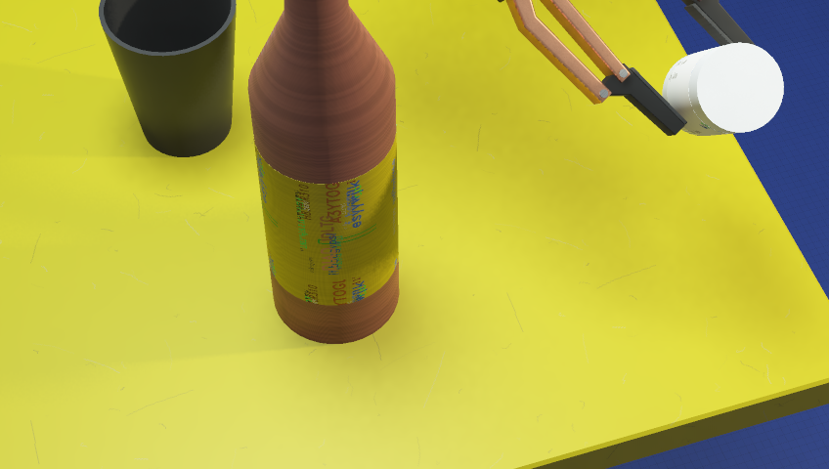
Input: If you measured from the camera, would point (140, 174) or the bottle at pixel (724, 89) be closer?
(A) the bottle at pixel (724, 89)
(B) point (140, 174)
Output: (A)
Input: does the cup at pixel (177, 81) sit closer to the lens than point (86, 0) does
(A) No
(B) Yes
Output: (B)
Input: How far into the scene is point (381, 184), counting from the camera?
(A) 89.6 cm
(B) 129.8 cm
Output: (A)
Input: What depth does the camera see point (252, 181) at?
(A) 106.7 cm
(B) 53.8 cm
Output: (A)
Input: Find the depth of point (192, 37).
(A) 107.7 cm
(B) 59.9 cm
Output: (A)
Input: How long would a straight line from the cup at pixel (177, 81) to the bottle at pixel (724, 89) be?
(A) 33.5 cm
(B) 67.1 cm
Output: (A)
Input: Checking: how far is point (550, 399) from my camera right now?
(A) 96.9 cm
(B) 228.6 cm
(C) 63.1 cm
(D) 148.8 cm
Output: (A)
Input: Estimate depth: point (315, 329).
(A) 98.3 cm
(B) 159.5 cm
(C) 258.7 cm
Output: (A)
